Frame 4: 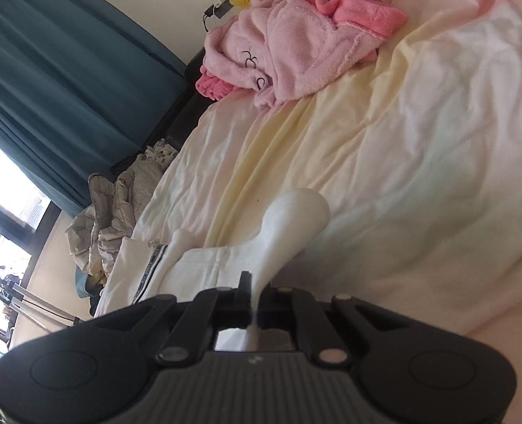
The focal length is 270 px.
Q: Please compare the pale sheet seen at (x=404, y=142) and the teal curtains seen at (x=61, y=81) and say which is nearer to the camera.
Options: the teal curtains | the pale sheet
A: the pale sheet
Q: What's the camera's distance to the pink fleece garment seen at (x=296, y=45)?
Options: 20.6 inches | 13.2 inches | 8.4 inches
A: 13.2 inches
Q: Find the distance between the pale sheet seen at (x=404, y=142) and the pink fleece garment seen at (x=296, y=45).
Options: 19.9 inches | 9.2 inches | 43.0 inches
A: 9.2 inches
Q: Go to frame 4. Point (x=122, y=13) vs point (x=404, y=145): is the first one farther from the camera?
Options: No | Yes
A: Yes
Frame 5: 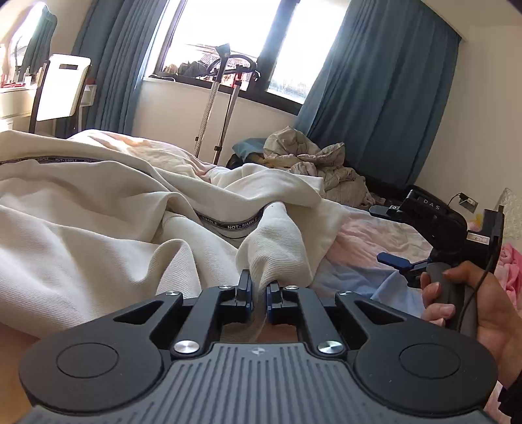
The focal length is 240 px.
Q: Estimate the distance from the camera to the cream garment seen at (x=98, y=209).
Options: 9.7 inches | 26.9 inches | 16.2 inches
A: 9.7 inches
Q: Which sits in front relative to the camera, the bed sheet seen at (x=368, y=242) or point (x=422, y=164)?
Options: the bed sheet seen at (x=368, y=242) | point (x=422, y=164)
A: the bed sheet seen at (x=368, y=242)
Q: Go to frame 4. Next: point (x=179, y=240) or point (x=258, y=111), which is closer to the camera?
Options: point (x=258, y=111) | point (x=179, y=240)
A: point (x=179, y=240)
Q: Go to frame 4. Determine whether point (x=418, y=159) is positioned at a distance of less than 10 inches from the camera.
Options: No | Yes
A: Yes
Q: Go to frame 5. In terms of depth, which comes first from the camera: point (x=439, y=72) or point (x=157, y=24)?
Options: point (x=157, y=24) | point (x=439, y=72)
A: point (x=157, y=24)
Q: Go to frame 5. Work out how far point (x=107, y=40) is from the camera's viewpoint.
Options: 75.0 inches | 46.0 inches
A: 46.0 inches
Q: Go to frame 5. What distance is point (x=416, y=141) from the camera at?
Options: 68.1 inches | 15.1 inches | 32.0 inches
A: 68.1 inches
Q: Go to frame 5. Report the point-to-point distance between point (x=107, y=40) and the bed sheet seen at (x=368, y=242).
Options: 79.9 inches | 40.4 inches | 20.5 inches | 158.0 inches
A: 79.9 inches
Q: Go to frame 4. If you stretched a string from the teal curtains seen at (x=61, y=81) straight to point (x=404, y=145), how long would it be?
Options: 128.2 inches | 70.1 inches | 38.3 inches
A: 70.1 inches
